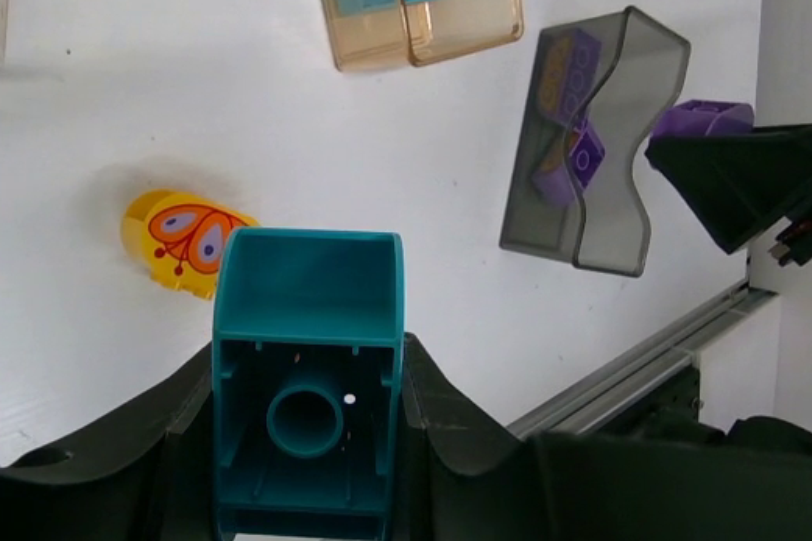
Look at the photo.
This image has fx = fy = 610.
Q1. Quick one: depth of the purple block at pixel (566, 77) (inches)?
A1. The estimated depth of the purple block at pixel (566, 77) from the camera is 15.6 inches.

Q2. What would a ruler say the purple block at pixel (566, 77) is, lengthwise (inches)?
A2. The actual length of the purple block at pixel (566, 77) is close to 2.4 inches.

